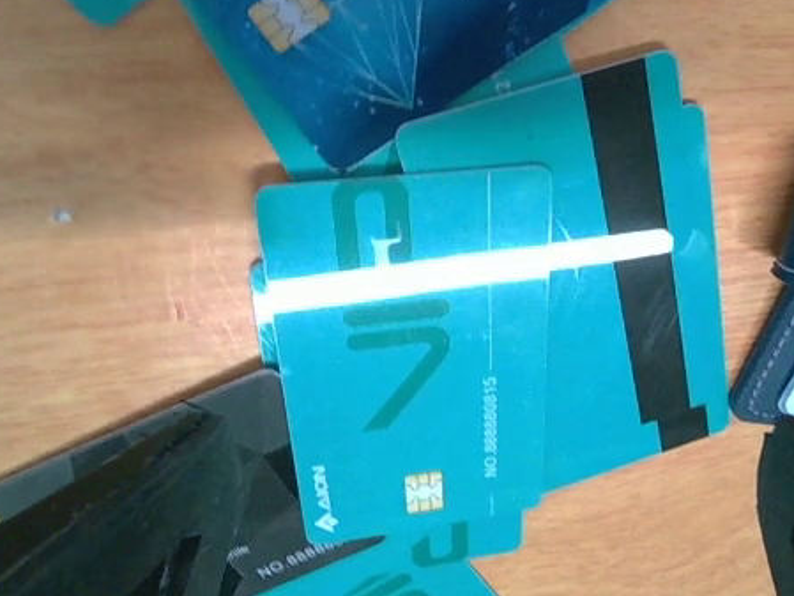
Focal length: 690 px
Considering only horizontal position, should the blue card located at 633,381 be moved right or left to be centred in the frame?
left
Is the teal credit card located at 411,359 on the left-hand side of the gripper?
Yes
